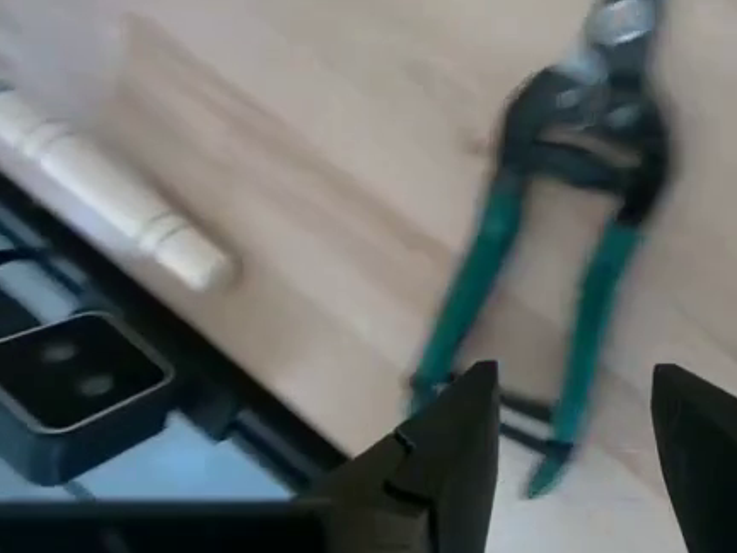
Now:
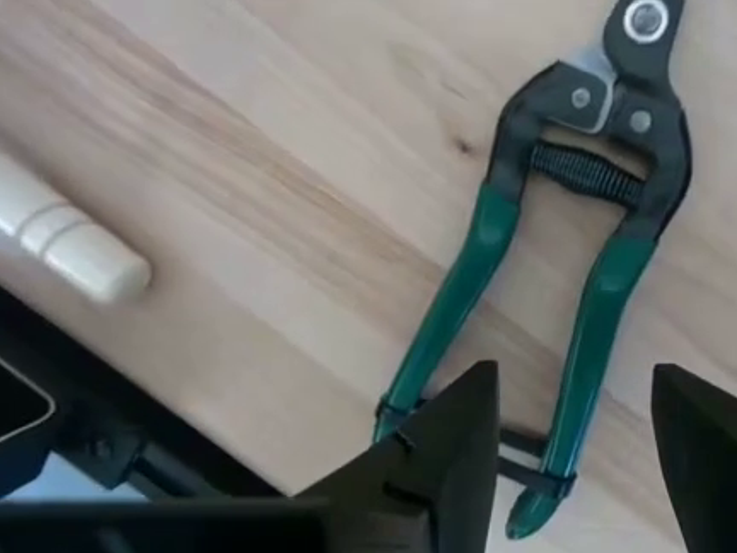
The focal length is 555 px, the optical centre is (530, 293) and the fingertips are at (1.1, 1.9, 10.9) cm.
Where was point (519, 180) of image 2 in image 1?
[519, 176]
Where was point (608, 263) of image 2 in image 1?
[603, 249]
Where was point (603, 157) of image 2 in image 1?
[591, 152]
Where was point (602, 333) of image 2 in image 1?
[599, 316]
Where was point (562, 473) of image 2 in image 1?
[568, 442]
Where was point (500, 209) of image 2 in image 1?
[504, 203]
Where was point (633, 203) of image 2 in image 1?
[622, 193]
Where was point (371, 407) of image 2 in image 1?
[406, 379]
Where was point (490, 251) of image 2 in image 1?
[497, 242]
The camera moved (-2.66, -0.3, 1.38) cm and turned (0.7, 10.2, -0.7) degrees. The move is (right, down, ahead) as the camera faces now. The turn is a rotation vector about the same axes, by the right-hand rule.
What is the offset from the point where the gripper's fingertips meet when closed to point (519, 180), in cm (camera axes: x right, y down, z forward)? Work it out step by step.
Same point in image 1: (519, 176)
Lens distortion: small
With the camera's turn undone = (519, 176) rotated by (-0.7, -10.2, 0.7) degrees = (420, 180)
Disparity in x = 420 - 519 = -99 px
Pixels from centre = 420 - 530 = -110 px
Depth = (focal length · move right - pixels from centre · move ahead) / disparity = (555 · (-2.66) - (-110) · 1.38) / (-99) = (-1476.3 - (-151.8)) / (-99) = -1324.5 / (-99) = 13.4 cm
Right of the camera = (x - centre x) · depth / focal length = (519 - 530) · 13.4 / 555 = -0.3 cm
Down from the camera = (y - centre y) · depth / focal length = (180 - 293) · 13.4 / 555 = -2.7 cm
Offset = (right, down, depth) - fingertips = (-0.3, -2.7, 13.4) - (1.1, 1.9, 10.9) = (-1.4, -4.6, 2.5) cm
If I closed now, would that point be between the fingertips? no
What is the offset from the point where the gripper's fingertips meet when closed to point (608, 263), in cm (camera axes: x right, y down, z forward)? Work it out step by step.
Same point in image 1: (603, 249)
Lens distortion: small
With the camera's turn undone = (603, 249) rotated by (-0.7, -10.2, 0.7) degrees = (504, 256)
Disparity in x = 504 - 608 = -104 px
Pixels from centre = 504 - 530 = -26 px
Depth = (focal length · move right - pixels from centre · move ahead) / disparity = (555 · (-2.66) - (-26) · 1.38) / (-104) = (-1476.3 - (-35.88)) / (-104) = -1440.42 / (-104) = 13.9 cm
Right of the camera = (x - centre x) · depth / focal length = (608 - 530) · 13.9 / 555 = 2.0 cm
Down from the camera = (y - centre y) · depth / focal length = (263 - 293) · 13.9 / 555 = -0.8 cm
Offset = (right, down, depth) - fingertips = (2.0, -0.8, 13.9) - (1.1, 1.9, 10.9) = (0.9, -2.7, 3.0) cm
If I closed now, would that point be between the fingertips? no
